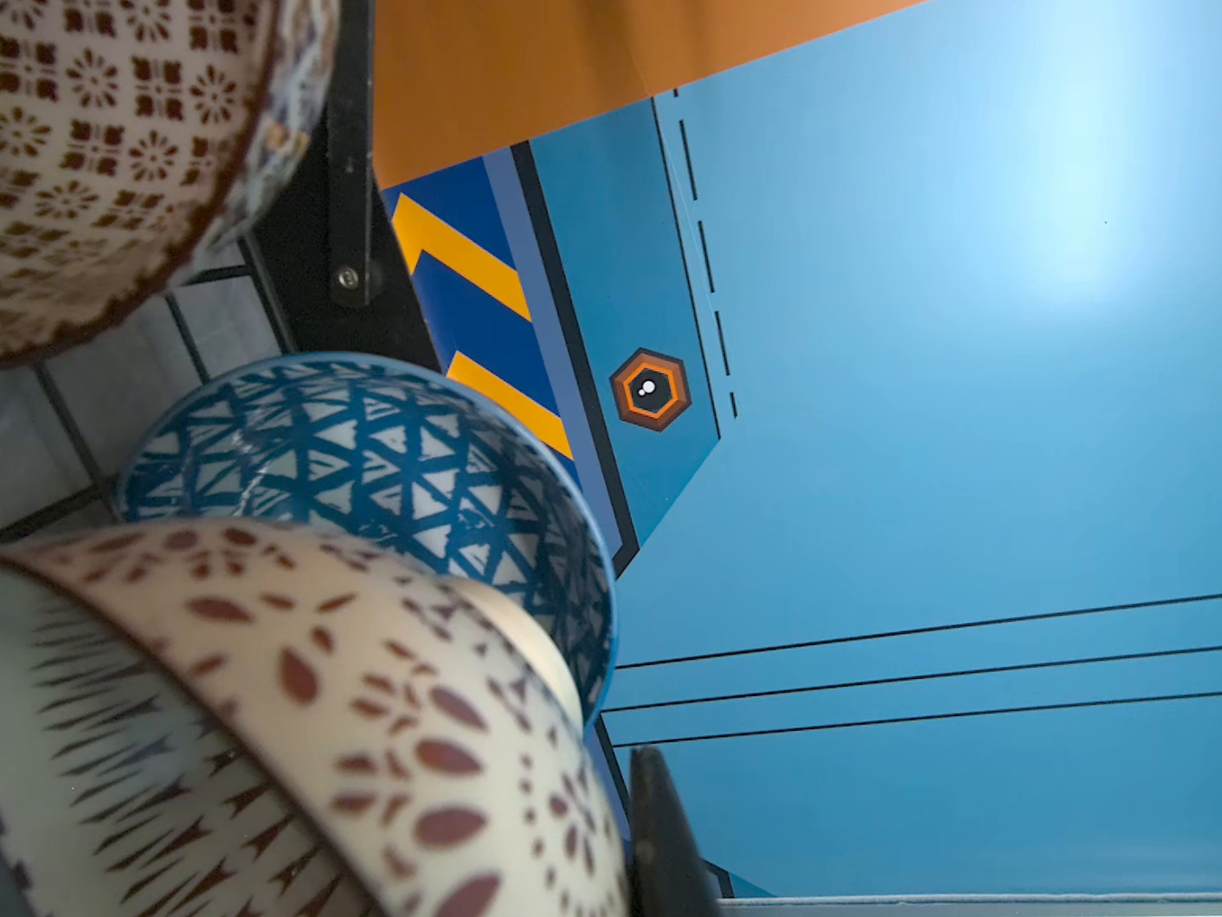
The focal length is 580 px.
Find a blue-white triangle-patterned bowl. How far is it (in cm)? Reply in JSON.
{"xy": [350, 442], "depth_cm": 16.2}
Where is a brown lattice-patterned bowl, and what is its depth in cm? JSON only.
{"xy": [55, 106], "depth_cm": 11.2}
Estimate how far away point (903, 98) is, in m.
0.264
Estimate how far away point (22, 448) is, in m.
0.126
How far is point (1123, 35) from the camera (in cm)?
24.5
